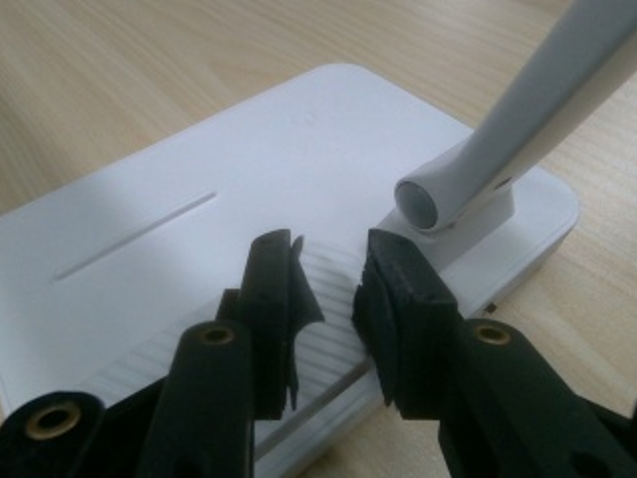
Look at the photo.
Between the point at (x=28, y=381) and the point at (x=271, y=407), the greater distance from the camera belongs to the point at (x=28, y=381).
The distance separating the point at (x=271, y=407) and the point at (x=331, y=241) is roughly 67 millimeters.
Looking at the point at (x=50, y=319) and the point at (x=506, y=347), the camera sits closer to the point at (x=506, y=347).
The point at (x=331, y=241) sits 134 millimeters from the camera.
